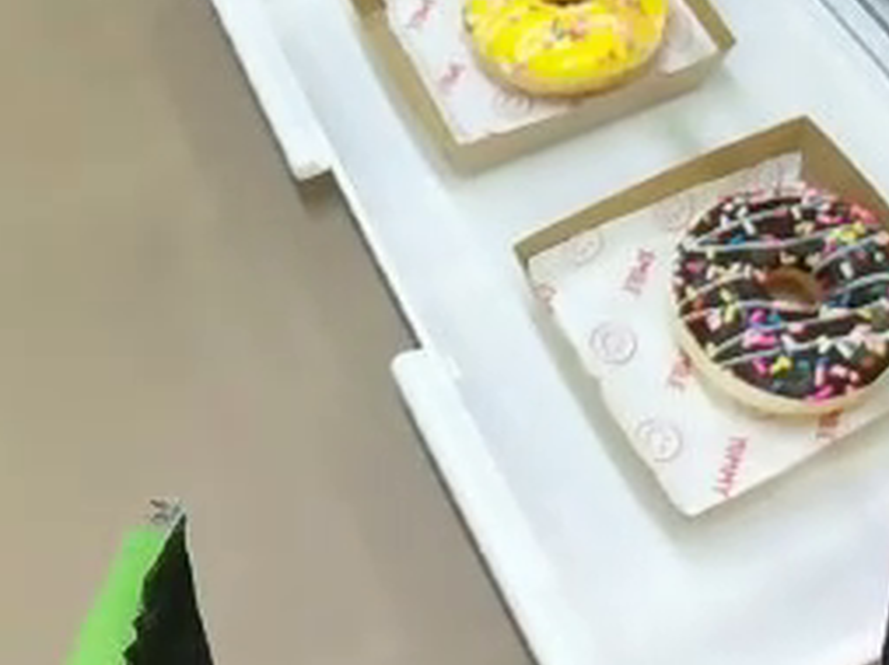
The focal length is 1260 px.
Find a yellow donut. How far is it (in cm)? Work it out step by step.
Position in the image: (561, 5)
Endpoints: (467, 12), (663, 12)
Size in the image = 663 - 467 = 196 px
Physical size ≈ 8.8 cm
Distance = focal length * physical size / size in the image = 1260 * 8.8 / 196 = 56.6 cm
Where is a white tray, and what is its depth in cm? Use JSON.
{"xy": [677, 631], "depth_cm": 42.0}
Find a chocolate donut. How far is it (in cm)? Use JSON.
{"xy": [796, 292], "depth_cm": 45.9}
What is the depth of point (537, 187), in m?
0.534
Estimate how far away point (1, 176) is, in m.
0.557
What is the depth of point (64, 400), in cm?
49.1
